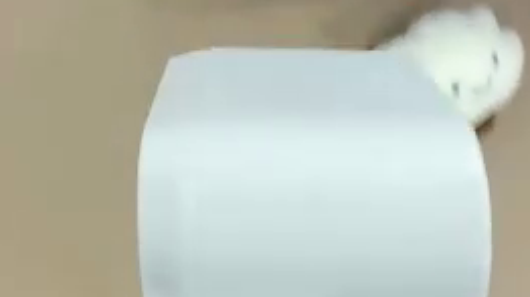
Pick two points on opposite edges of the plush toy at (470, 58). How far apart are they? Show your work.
Physical size: about 6.8 cm
Edge pixels: (421, 16), (512, 94)
Size in the image = sqrt((512 - 421)^2 + (94 - 16)^2) = 120 px
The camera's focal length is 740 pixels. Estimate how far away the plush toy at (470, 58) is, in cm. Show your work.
Depth = focal length * physical size / size in the image = 740 * 6.8 / 120 = 41.9 cm
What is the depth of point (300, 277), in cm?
9.2
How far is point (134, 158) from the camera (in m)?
0.416
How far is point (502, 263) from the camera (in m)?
0.431
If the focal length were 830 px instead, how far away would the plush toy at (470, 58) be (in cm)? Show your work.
Depth = focal length * physical size / size in the image = 830 * 6.8 / 120 = 47.0 cm
